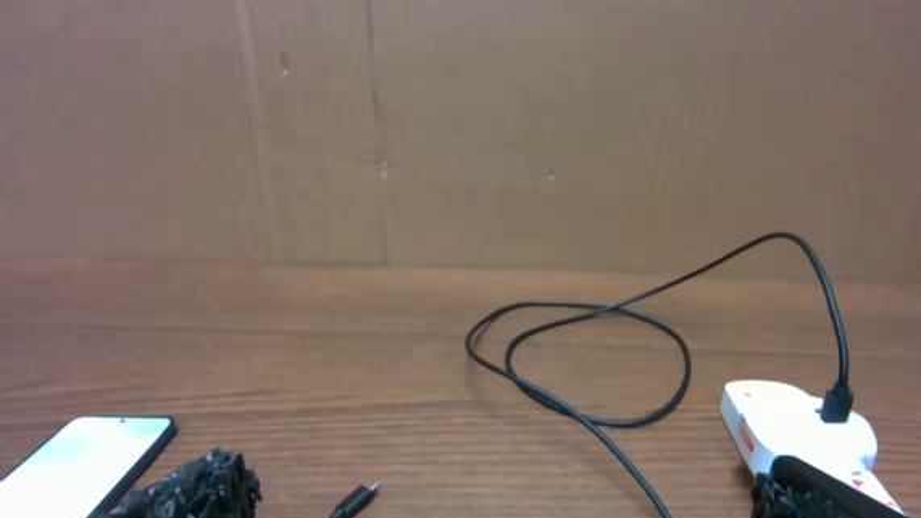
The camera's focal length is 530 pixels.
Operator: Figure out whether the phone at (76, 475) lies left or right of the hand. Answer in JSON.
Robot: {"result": "left"}
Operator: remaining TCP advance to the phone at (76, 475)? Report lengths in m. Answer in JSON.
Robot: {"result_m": 0.172}
